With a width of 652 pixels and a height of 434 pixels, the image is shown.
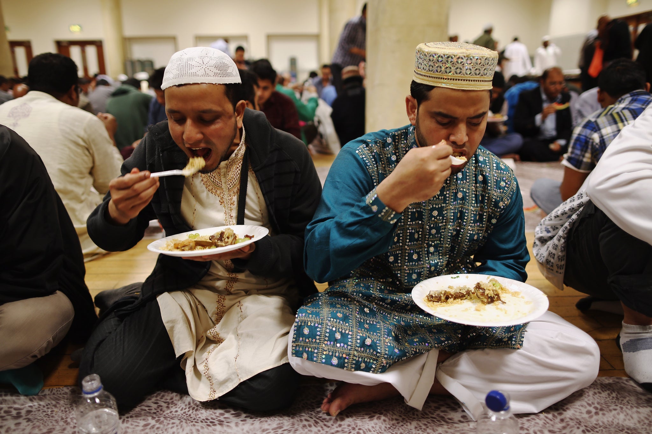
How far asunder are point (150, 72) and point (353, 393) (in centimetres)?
1498

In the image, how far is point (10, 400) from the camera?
1.67 m

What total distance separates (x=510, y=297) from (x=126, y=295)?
1504 mm

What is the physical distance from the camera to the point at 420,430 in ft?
5.00

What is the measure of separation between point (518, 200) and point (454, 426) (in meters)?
0.85

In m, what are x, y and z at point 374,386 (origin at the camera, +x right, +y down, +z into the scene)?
(0.17, 0.60, 1.62)

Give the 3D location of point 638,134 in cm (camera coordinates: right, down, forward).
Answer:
(118, -31, 173)

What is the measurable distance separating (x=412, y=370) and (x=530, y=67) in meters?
12.5

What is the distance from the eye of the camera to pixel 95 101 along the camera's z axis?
6730mm

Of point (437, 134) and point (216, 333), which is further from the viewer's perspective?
point (216, 333)

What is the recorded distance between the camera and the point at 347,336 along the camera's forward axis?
59.0 inches

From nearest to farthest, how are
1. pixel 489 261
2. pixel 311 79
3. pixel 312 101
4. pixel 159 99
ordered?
1. pixel 489 261
2. pixel 159 99
3. pixel 312 101
4. pixel 311 79

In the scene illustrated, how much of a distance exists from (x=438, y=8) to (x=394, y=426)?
3.72 metres

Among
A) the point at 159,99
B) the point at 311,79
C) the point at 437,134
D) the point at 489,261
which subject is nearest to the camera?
the point at 437,134

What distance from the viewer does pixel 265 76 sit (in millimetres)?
4336

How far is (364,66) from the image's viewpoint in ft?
21.9

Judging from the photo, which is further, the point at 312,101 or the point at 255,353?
the point at 312,101

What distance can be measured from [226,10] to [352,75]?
488 inches

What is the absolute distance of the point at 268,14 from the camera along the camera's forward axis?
16.6 m

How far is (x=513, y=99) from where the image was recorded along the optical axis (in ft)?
22.6

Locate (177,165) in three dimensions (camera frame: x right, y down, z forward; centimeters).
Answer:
(-56, -20, 174)

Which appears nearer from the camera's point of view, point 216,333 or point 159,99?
point 216,333

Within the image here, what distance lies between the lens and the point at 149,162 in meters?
1.71
